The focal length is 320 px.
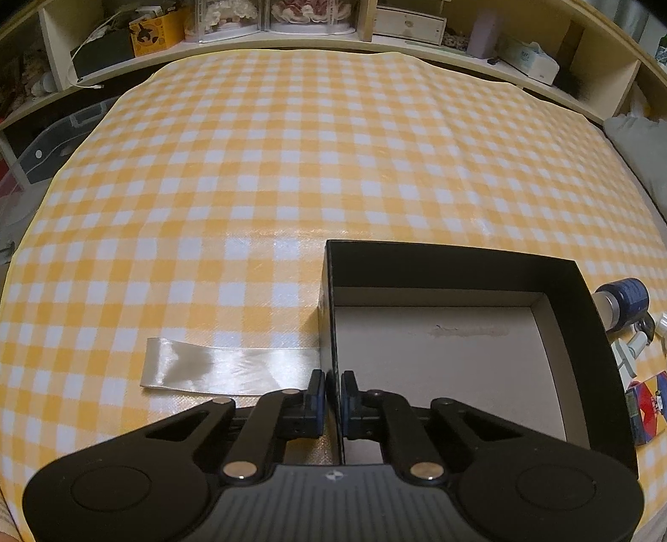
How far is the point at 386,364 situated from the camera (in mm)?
202

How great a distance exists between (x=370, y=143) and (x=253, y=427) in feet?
1.09

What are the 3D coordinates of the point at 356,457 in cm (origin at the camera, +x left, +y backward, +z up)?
(-1.4, -16.1, -10.8)

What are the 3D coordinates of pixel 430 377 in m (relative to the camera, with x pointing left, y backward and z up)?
(-0.067, -0.202, -0.072)

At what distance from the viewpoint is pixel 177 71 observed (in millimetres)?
425

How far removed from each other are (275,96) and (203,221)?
229 mm

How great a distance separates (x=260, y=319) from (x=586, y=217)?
0.44m

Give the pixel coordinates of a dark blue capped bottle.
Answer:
(622,295)

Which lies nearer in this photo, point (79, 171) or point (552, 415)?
point (552, 415)

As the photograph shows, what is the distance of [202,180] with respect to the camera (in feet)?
0.93

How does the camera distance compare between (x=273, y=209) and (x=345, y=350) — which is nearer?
(x=345, y=350)

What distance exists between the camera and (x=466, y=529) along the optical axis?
0.124 feet

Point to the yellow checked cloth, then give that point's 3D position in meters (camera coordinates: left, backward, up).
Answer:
(271, 163), at (0.062, -0.303, 0.109)

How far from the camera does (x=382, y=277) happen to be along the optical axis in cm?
19.8

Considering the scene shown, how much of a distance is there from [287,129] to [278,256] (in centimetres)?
17.8

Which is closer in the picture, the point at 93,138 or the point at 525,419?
the point at 525,419

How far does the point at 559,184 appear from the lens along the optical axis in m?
0.37

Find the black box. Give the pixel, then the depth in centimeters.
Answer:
(579, 308), 19.2 centimeters

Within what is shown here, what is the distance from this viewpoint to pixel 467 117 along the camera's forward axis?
0.42 metres

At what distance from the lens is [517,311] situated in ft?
0.79
